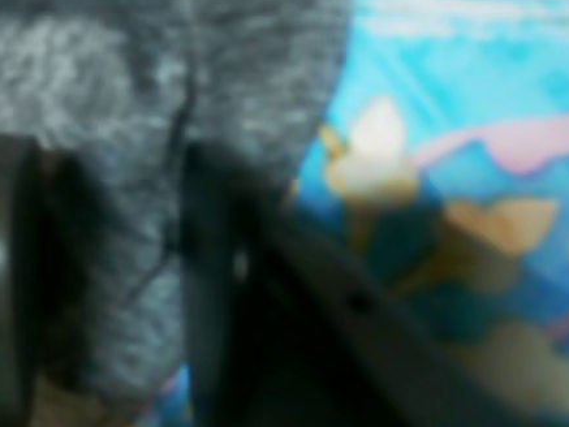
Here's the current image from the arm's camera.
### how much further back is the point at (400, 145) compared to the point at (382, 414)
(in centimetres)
3.9

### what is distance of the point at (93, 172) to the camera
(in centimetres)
10.6

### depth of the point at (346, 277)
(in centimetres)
8.5

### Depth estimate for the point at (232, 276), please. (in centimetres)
8.5

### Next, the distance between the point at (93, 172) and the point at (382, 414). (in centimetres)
5.9

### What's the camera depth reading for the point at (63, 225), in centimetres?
10.8

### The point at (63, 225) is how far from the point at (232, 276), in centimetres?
3.6

